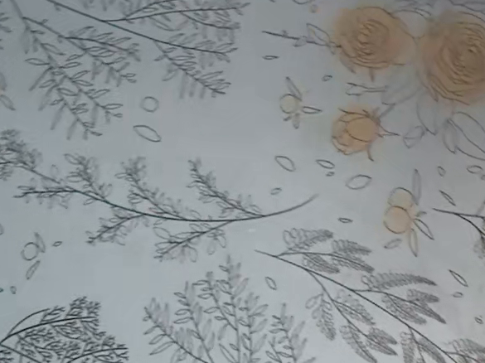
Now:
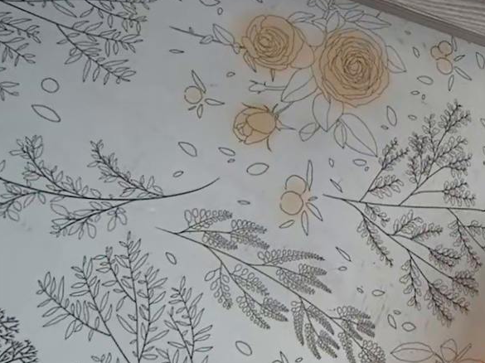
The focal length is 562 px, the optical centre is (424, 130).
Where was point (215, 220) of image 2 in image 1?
[315, 240]
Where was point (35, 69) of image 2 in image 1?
[136, 88]
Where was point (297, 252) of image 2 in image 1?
[405, 276]
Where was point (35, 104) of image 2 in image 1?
[137, 125]
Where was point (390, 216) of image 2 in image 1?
out of view
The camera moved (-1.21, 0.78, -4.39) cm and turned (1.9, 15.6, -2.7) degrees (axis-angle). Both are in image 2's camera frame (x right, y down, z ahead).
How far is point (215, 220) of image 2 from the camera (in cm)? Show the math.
Same point in image 1: (315, 240)
Lens distortion: small, but non-square pixels can throw off triangulation
Estimated depth: about 24.6 cm
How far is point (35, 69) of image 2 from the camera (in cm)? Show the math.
Same point in image 1: (136, 88)
Lens distortion: small
Corrected for the turn = (136, 88) rotated by (-1.9, -15.6, 2.7) degrees = (-91, 80)
Disparity in x = -91 - 35 = -126 px
Pixels from centre = -91 - 424 = -515 px
Depth = (focal length * move right - pixels from centre * move ahead) / disparity = (562 * (-1.21) - (-515) * (-4.39)) / (-126) = (-680.02 - 2260.85) / (-126) = -2940.87 / (-126) = 23.3 cm
